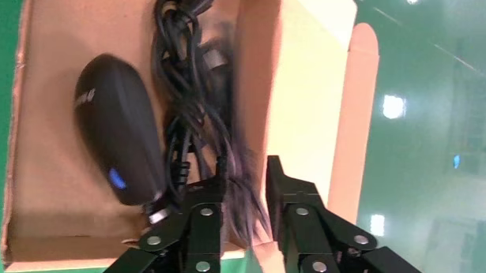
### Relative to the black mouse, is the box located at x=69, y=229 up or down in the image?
Down

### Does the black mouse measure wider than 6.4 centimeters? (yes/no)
No

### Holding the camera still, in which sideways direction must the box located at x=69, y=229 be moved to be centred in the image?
Right

